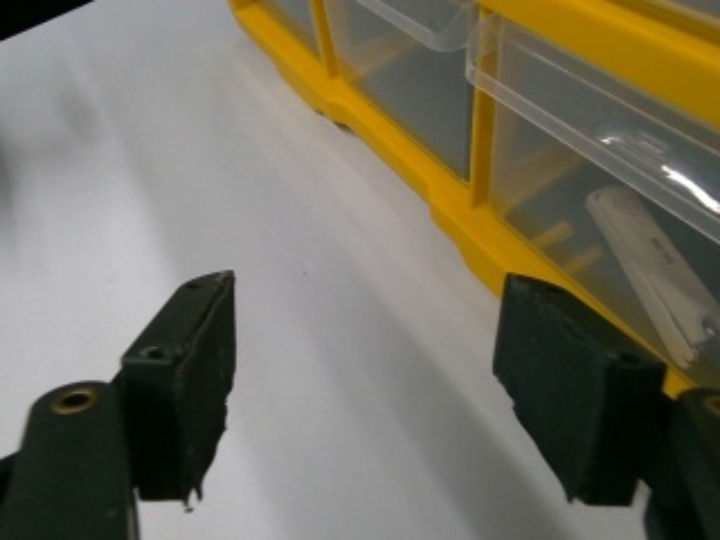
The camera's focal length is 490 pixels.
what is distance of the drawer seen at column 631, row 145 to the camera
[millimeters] about 114 millimeters
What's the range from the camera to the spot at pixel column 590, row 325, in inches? about 3.3 inches
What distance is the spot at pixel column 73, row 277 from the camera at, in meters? about 0.252 meters
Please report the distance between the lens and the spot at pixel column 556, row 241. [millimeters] about 174 millimeters
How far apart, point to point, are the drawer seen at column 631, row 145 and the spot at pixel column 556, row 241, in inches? about 2.5 inches
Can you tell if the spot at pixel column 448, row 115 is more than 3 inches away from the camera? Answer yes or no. yes
